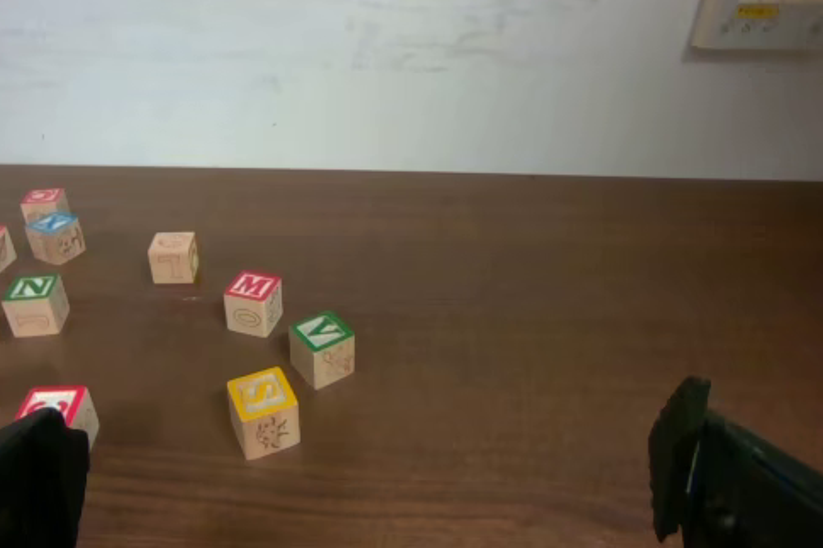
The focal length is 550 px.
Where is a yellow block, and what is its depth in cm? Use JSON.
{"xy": [260, 392], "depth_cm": 29.0}
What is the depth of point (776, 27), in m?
0.531
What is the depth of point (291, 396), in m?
0.287
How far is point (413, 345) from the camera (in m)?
0.370
